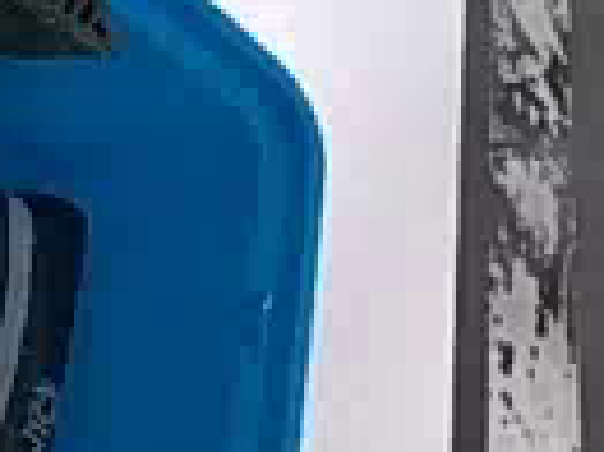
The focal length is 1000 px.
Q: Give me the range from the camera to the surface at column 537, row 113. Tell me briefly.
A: Depth: 2.441 metres.
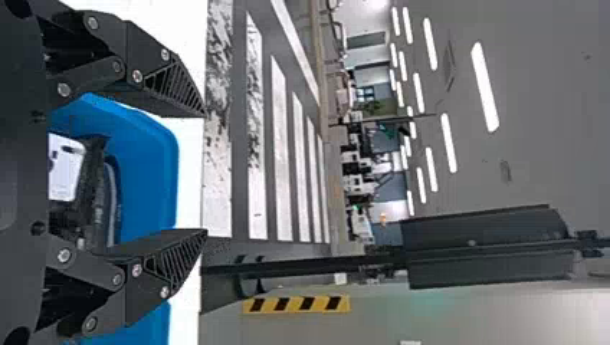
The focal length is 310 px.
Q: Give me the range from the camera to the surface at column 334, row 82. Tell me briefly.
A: Depth: 7.196 metres.
